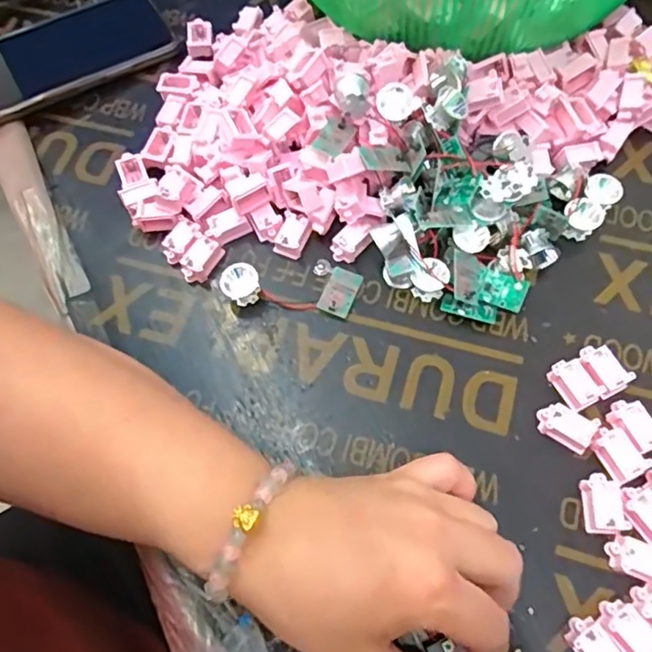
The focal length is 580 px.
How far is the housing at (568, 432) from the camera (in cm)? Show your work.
Edges: (537, 411), (592, 441)
Real size ≈ 3.5 cm
Size in pixels = √((592 − 537)² + (441 − 411)²) = 63 px
Depth = focal length × real size ÷ size in pixels = 580 × 3.5 ÷ 63 = 32.2 cm
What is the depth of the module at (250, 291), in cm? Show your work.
Edges: (219, 278), (356, 295)
Real size ≈ 8.6 cm
Size in pixels = √((356 − 219)² + (295 − 278)²) = 138 px
Depth = focal length × real size ÷ size in pixels = 580 × 8.6 ÷ 138 = 36.1 cm
